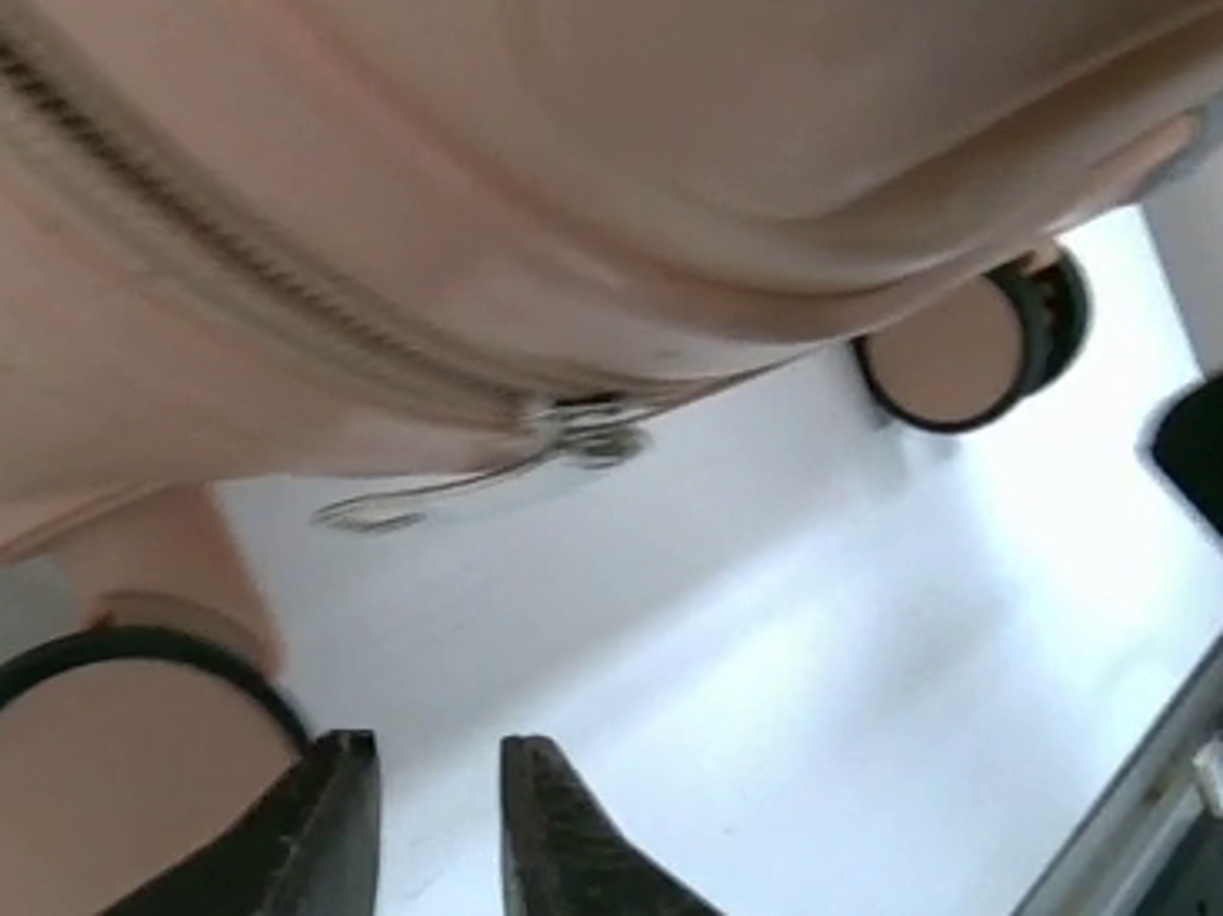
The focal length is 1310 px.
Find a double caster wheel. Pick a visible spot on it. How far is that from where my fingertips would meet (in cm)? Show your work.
Where the fingertips would meet: at (434, 757), depth ≈ 14.9 cm
Double caster wheel: at (948, 371), depth ≈ 39.0 cm
Forward = object depth − fingertip depth = 39.0 − 14.9 = 24.1 cm
Right of the fingertips ≈ 14.4 cm
Down from the fingertips ≈ -8.9 cm
Straight-line distance = √(forward² + right² + down²) = √(24.1² + 14.4² + (-8.9)²) = 29.5 cm
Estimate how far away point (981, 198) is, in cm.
11.5
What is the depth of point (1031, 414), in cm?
47.0
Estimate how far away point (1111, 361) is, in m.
0.53
